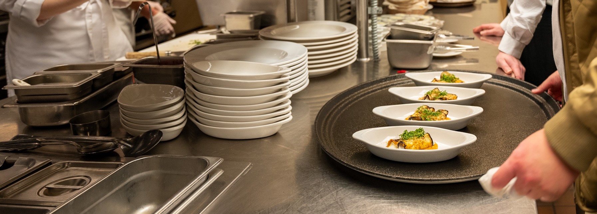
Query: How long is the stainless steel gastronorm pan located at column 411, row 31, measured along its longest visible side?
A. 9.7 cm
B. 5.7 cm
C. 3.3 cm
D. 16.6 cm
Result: D
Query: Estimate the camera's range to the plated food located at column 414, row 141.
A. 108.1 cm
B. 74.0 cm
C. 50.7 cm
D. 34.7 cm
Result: A
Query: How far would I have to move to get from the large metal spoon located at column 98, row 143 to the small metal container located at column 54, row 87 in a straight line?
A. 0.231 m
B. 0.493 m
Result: A
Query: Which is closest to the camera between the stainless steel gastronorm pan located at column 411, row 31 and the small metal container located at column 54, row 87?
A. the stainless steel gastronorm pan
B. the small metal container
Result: B
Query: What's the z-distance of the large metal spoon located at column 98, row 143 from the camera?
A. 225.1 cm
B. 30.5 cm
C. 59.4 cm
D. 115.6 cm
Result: D
